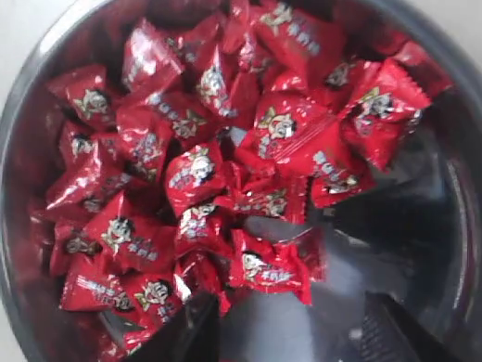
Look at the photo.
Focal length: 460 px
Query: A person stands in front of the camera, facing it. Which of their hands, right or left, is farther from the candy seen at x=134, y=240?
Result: left
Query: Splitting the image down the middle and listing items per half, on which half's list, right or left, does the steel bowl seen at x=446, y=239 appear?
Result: right
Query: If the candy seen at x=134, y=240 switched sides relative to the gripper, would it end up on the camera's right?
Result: yes
